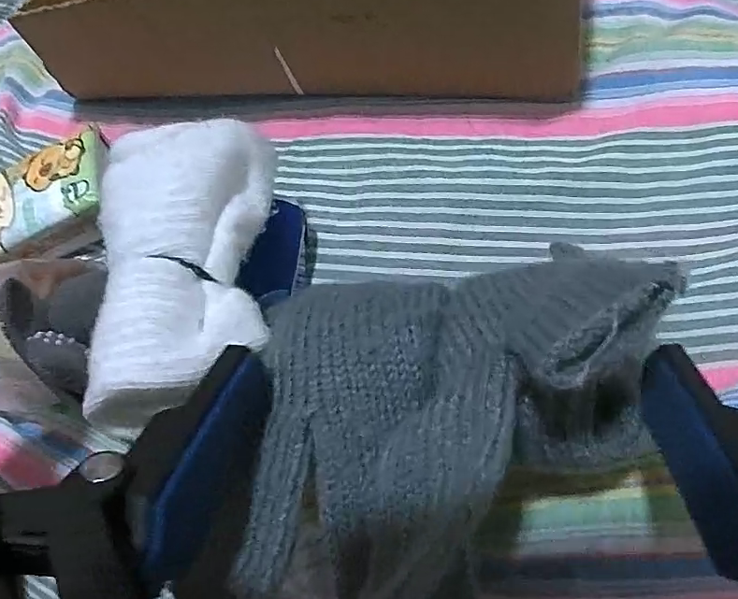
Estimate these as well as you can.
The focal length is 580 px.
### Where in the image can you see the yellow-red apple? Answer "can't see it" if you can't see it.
can't see it

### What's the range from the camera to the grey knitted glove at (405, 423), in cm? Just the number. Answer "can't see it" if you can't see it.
10.9

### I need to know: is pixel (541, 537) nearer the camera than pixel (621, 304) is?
No

